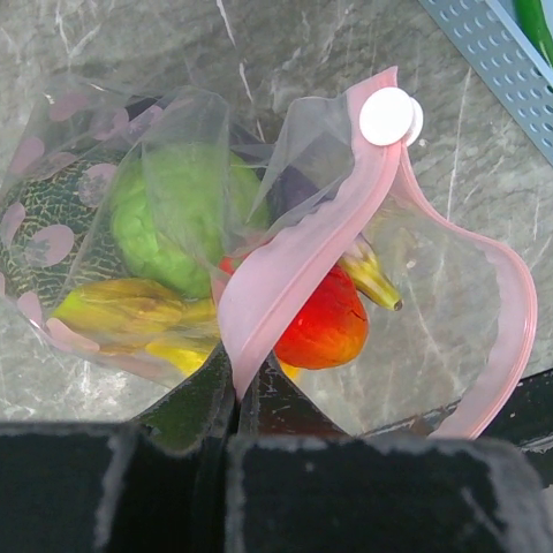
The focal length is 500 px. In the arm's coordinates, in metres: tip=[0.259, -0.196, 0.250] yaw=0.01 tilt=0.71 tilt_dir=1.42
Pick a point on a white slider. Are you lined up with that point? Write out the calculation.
White slider: pixel (389, 116)
Going straight down, the gripper lands at: (220, 243)
Gap right in the image ≈ 0.036 m
Gap up in the image ≈ 0.064 m
Image right, in the arm's axes = (cos(yaw), sin(yaw)) = (cos(0.01), sin(0.01)) = (1.000, 0.010)
Image up, in the arm's axes = (-sin(yaw), cos(yaw)) = (-0.010, 1.000)
Move = gap right × image right + gap up × image up = 0.036 × (1.000, 0.010) + 0.064 × (-0.010, 1.000) = (0.035, 0.064) m
Goal = tip + move = (0.259, -0.196) + (0.035, 0.064) = (0.294, -0.132) m
Length of the move = √(0.035² + 0.064²) = 0.073 m
Lined up (within 0.02 m)? 0.073 ≥ 0.02, so no
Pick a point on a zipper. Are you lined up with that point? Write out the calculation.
Zipper: pixel (289, 265)
Going straight down, the gripper lands at: (220, 243)
Gap right in the image ≈ 0.006 m
Gap up in the image ≈ 0.027 m, after correcting for the viewing angle (in raw pixels, the point is below the landing spot)
Image right, in the arm's axes = (cos(yaw), sin(yaw)) = (cos(0.01), sin(0.01)) = (1.000, 0.010)
Image up, in the arm's axes = (-sin(yaw), cos(yaw)) = (-0.010, 1.000)
Move = gap right × image right + gap up × image up = 0.006 × (1.000, 0.010) + 0.027 × (-0.010, 1.000) = (0.006, 0.027) m
Goal = tip + move = (0.259, -0.196) + (0.006, 0.027) = (0.265, -0.169) m
Length of the move = √(0.006² + 0.027²) = 0.028 m
Lined up (within 0.02 m)? 0.028 ≥ 0.02, so no
